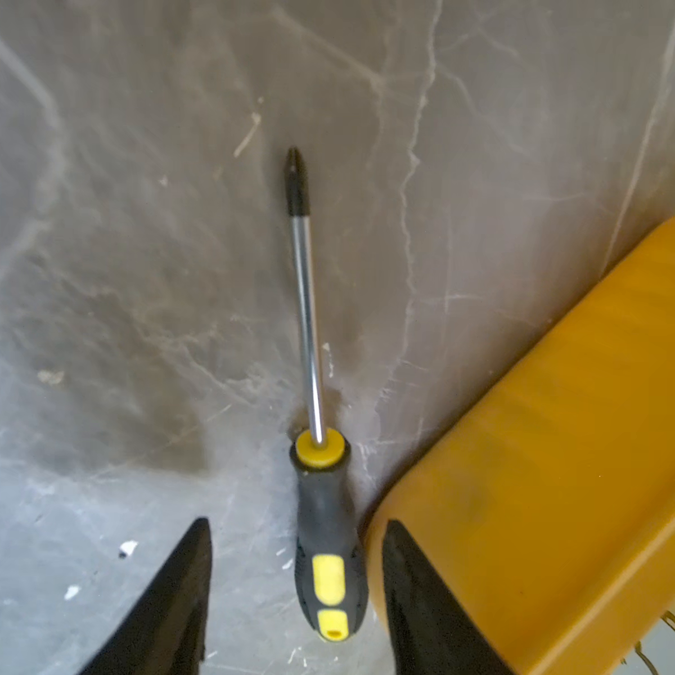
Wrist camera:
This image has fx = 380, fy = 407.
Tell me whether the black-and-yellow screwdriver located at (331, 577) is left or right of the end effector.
Right

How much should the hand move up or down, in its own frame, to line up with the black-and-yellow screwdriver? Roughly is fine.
Down 3 centimeters

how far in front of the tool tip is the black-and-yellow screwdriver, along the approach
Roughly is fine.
1 centimeter

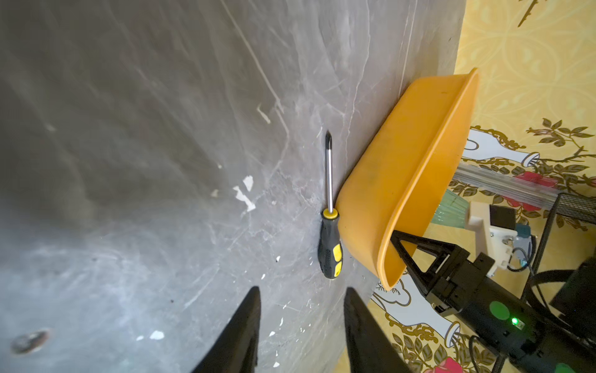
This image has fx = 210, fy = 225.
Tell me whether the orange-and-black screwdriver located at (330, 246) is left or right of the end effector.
Right

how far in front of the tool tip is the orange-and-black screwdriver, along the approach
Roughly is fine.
10 centimeters

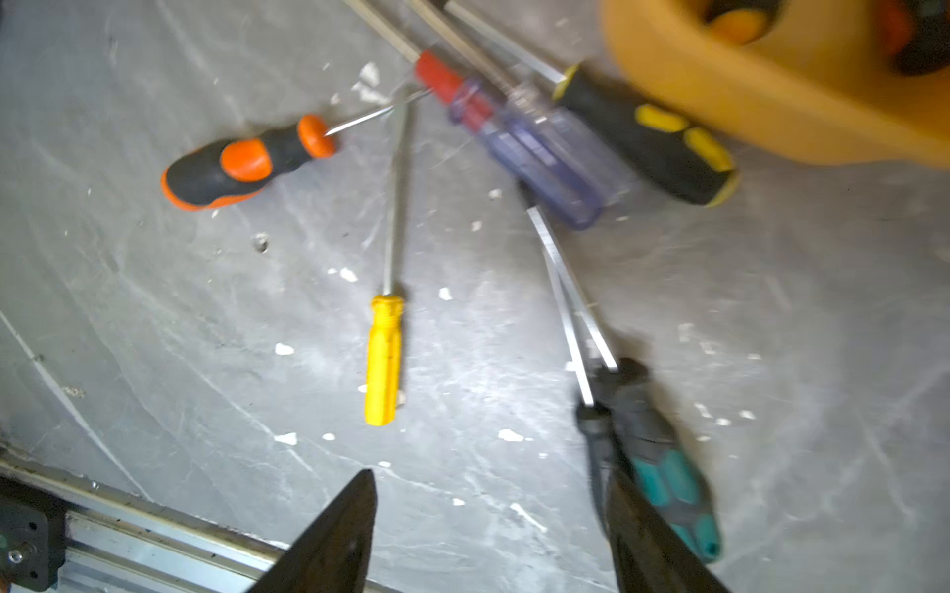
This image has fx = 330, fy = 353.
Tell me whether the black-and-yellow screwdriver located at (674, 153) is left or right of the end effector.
Right

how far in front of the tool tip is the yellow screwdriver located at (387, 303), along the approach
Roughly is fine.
9 centimeters

